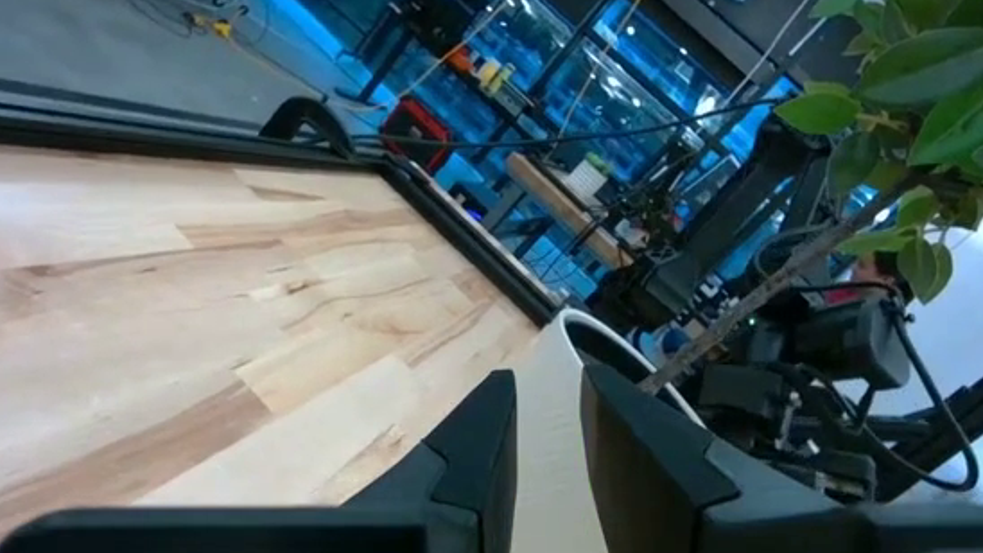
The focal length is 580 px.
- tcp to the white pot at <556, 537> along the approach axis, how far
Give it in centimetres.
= 14.8
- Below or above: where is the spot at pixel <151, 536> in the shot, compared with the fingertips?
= below
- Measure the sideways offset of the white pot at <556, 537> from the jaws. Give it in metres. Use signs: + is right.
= 0.023
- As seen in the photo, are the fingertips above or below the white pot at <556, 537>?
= above
